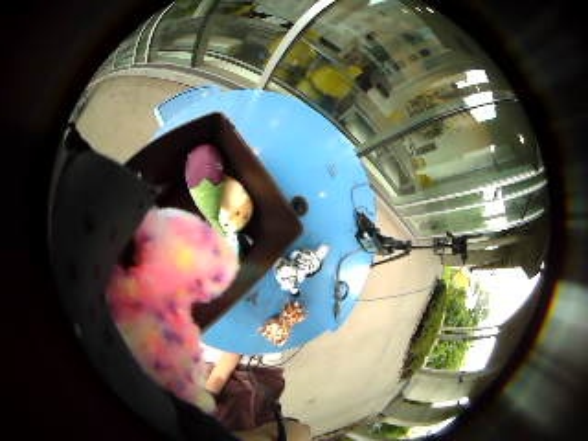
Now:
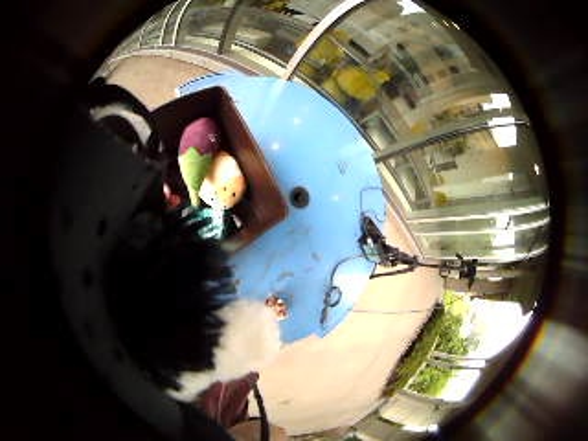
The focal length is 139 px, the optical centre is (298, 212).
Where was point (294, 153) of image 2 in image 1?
[290, 166]
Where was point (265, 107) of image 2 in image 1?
[257, 123]
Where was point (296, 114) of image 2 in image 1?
[287, 129]
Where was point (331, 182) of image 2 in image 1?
[324, 189]
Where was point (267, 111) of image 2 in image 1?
[260, 126]
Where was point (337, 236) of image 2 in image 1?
[335, 236]
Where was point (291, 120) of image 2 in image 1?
[282, 134]
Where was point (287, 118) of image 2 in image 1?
[279, 133]
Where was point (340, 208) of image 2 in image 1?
[335, 211]
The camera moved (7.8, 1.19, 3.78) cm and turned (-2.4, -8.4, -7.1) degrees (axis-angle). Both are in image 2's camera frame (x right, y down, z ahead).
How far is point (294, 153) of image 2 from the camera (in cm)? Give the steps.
In image 1: (290, 166)
Lens distortion: small
With the camera's turn undone = (290, 166) rotated by (2.4, 8.4, 7.1) degrees = (317, 160)
Disparity in x = 317 - 294 = 23 px
Pixels from centre = 317 - 298 = 19 px
Depth = (focal length · move right - pixels from centre · move ahead) / disparity = (139 · 7.8 - 19 · 3.78) / 23 = (1084.2 - 71.82) / 23 = 1012.38 / 23 = 44.0 cm
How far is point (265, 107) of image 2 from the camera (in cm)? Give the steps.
In image 1: (257, 123)
Lens distortion: too large to triangulate
Depth by eye ≈ 42.5 cm
